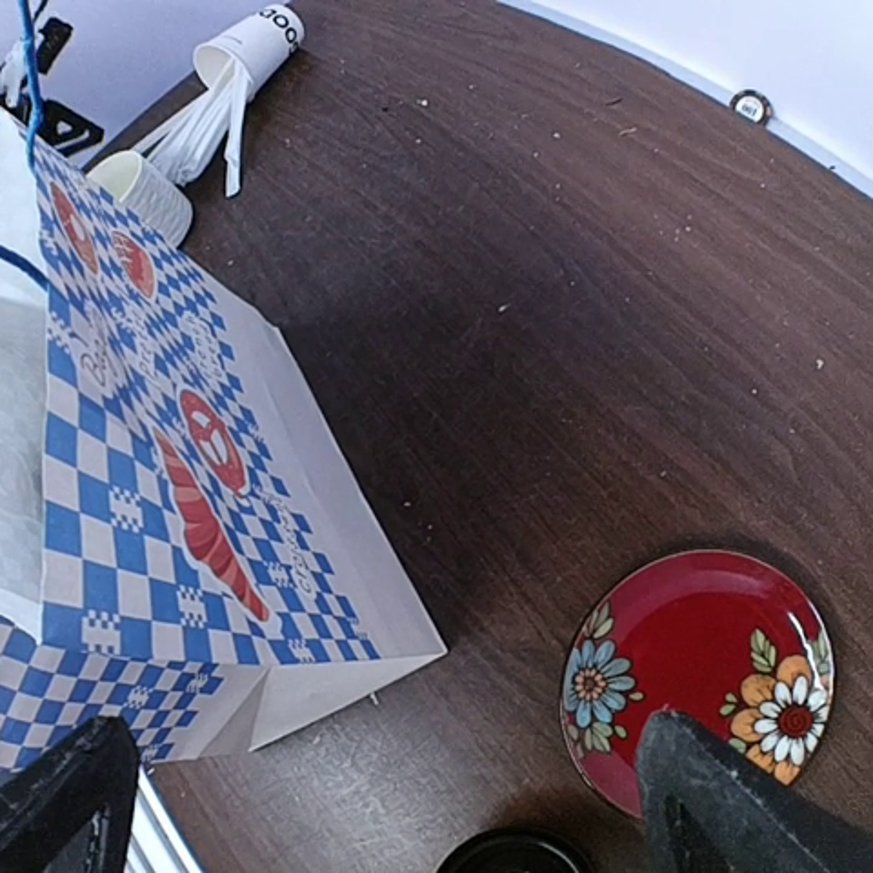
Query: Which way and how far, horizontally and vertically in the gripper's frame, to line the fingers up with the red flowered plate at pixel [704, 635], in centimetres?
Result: To center the red flowered plate at pixel [704, 635] on the tool axis, the gripper moves 18.1 centimetres to the right and 13.6 centimetres down.
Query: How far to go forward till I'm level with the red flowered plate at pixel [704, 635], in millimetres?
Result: The red flowered plate at pixel [704, 635]: 166 millimetres.
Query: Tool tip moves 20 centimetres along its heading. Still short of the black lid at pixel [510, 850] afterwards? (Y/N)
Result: N
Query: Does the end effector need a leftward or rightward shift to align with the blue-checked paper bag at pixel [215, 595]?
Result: left
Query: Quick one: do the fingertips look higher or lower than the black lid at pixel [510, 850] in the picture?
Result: In the picture, the fingertips appear higher than the black lid at pixel [510, 850].
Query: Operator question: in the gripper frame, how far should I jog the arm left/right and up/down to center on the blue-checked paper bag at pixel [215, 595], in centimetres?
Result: Move 5.0 centimetres to the left and 2.8 centimetres down.
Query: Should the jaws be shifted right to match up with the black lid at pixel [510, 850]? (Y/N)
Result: Y
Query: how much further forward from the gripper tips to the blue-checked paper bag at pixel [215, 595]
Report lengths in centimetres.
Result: Roughly 7.9 centimetres ahead of the tips.
